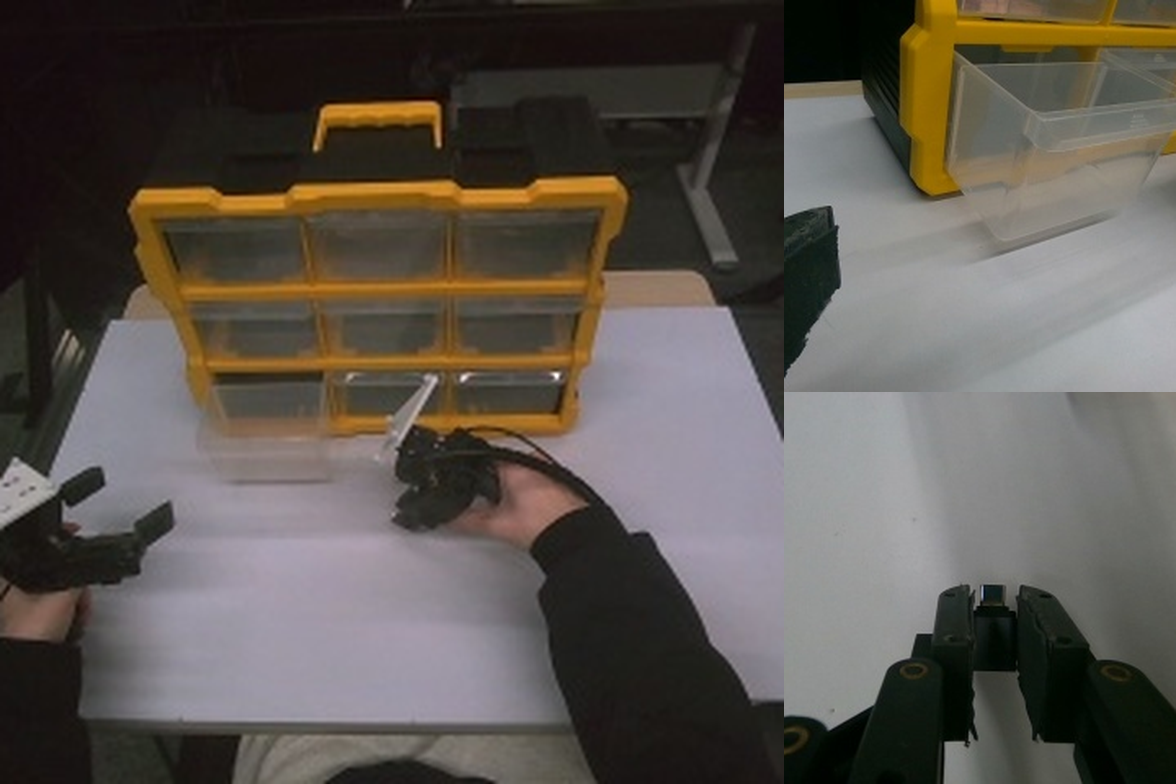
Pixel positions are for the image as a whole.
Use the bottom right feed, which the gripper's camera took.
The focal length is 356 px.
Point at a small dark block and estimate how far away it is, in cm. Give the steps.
Location: (993, 629)
Endpoints: (995, 585), (995, 670)
Size in the image = 670 − 585 = 85 px
Actual size ≈ 2.2 cm
Distance = focal length × actual size ÷ size in the image = 356 × 2.2 ÷ 85 = 9.2 cm
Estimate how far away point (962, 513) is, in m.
0.134
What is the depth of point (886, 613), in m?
0.128
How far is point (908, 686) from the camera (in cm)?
6.3
